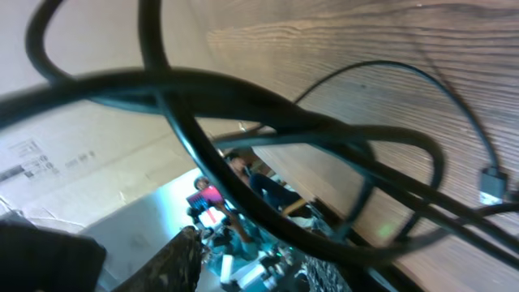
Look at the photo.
1. sideways offset the plug at (492, 182) vs gripper
Answer in centimetres. Number only. Count right as positive.
17.2
2. How far forward, along the gripper's axis, is the plug at (492, 182) from the tips of the jaws, in centimetres? Number only.
9.1
